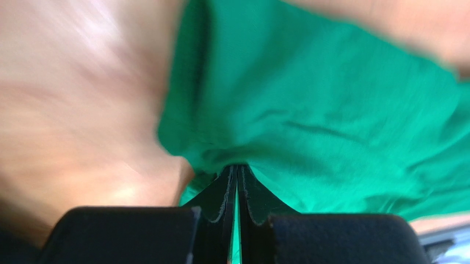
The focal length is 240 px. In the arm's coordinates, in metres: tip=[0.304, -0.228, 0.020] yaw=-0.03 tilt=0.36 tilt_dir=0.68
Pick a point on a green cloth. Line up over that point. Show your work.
Green cloth: pixel (302, 100)
Going straight down, the gripper lands at: (233, 155)
Gap right in the picture: about 0.042 m
Gap up in the picture: about 0.037 m
Picture right, in the arm's axes = (cos(yaw), sin(yaw)) = (cos(-0.03), sin(-0.03)) = (1.000, -0.030)
Picture up, in the arm's axes = (-sin(yaw), cos(yaw)) = (0.030, 1.000)
Move = gap right * picture right + gap up * picture up = 0.042 * (1.000, -0.030) + 0.037 * (0.030, 1.000) = (0.043, 0.036) m
Target = tip + move = (0.304, -0.228) + (0.043, 0.036) = (0.347, -0.192) m
Length of the move = sqrt(0.043^2 + 0.036^2) = 0.056 m
Lined up before the move (within 0.02 m)? 0.056 >= 0.02, so no
